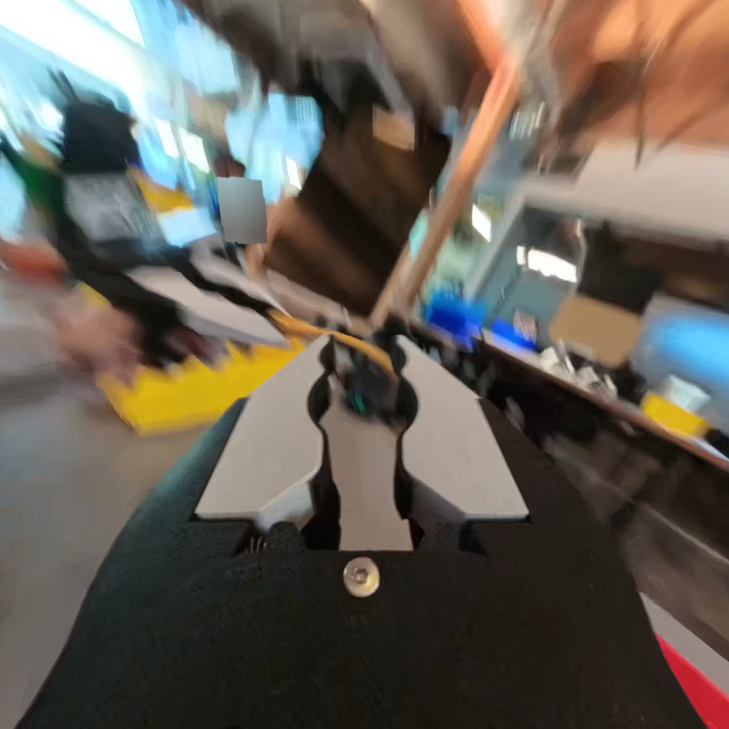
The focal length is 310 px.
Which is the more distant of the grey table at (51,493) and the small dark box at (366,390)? the small dark box
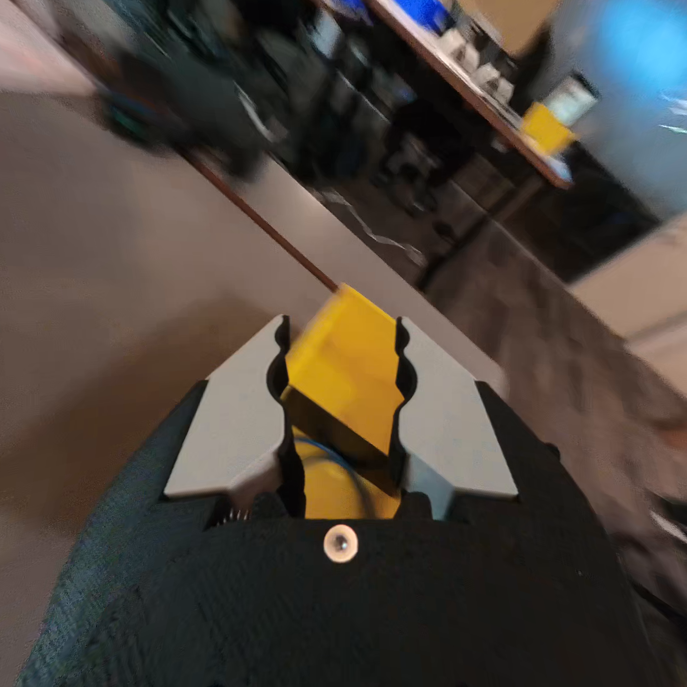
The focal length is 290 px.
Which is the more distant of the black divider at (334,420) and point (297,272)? point (297,272)
